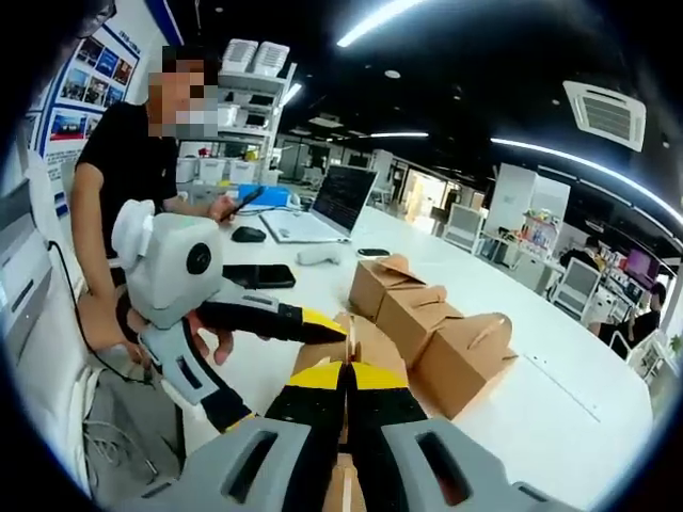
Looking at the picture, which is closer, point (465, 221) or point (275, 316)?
point (275, 316)

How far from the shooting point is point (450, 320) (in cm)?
26.7

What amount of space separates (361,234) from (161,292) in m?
0.843

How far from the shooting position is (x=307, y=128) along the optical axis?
527.5cm

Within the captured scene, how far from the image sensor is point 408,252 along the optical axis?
0.831m

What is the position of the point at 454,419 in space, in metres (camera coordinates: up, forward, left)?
(-0.203, 0.202, -0.136)

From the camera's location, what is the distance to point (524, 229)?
2918 millimetres

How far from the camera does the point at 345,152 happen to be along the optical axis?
5522mm

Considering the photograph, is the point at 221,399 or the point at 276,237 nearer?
the point at 221,399

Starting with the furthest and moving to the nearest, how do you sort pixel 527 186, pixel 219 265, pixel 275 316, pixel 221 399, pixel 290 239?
pixel 527 186, pixel 290 239, pixel 275 316, pixel 219 265, pixel 221 399

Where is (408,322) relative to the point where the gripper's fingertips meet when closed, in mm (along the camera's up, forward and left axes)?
(-29, 149, -70)

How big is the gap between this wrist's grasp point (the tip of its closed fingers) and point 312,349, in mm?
73

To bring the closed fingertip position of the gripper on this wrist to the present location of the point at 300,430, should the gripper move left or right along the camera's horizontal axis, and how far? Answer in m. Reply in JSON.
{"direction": "left", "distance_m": 0.024}

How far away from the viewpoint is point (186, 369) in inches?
3.90

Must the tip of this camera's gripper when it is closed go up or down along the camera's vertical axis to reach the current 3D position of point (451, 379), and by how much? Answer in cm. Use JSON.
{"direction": "down", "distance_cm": 8.8}

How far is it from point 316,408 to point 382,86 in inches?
162.10

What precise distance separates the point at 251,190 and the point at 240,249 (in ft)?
2.241

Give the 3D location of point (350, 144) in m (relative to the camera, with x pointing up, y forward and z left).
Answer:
(3.015, 5.443, -0.129)

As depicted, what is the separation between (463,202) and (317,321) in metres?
6.082

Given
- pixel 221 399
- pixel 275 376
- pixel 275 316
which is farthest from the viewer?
pixel 275 376

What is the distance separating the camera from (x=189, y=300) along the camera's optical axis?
0.126 m

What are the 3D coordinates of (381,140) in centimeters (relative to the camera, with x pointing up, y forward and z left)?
(306.9, 524.3, -93.3)

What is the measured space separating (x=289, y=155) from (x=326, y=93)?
2265 millimetres

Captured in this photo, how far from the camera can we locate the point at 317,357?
172 mm

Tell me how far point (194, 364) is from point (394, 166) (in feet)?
19.858

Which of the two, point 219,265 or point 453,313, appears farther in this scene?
point 453,313

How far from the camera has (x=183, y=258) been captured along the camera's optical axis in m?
0.112
